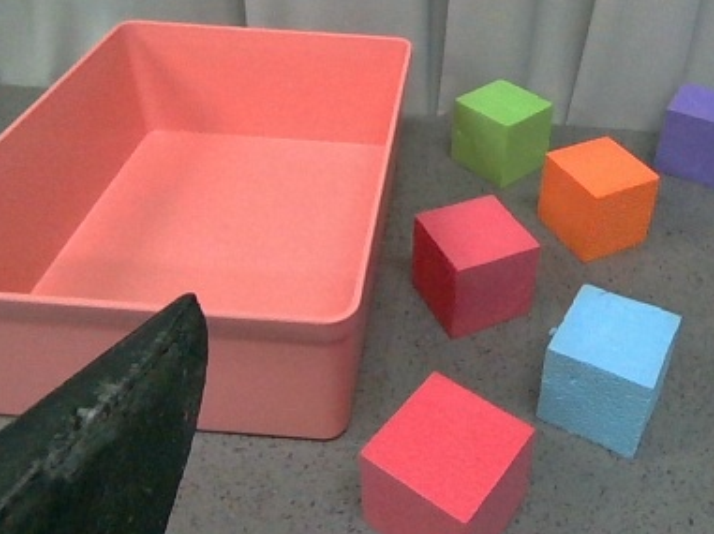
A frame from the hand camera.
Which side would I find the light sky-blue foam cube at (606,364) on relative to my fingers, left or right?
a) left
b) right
b
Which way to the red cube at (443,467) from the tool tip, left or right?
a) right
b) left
b
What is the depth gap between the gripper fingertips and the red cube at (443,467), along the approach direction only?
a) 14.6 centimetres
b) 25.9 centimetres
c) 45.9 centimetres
a
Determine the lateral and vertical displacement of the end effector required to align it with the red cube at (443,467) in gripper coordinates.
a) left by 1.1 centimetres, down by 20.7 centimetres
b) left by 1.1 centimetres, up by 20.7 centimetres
a
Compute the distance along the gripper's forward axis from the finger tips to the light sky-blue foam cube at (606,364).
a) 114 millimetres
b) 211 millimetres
b
